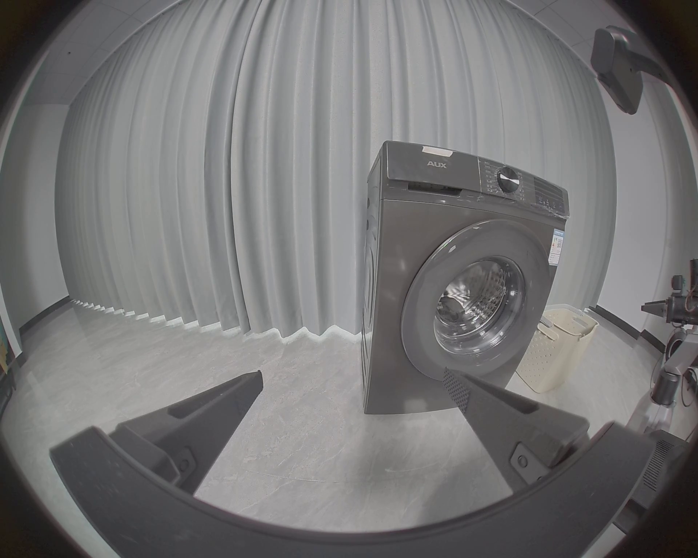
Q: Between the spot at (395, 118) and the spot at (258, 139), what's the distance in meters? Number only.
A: 0.658
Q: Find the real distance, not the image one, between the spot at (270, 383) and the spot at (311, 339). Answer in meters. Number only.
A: 0.369
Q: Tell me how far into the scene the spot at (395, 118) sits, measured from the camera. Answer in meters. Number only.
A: 0.687
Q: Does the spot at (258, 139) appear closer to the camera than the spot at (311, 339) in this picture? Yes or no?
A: yes
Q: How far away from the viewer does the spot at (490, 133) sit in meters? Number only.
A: 0.704
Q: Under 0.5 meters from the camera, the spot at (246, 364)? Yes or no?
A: no
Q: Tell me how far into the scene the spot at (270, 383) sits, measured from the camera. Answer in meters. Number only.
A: 0.734
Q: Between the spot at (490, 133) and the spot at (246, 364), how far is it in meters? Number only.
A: 1.775
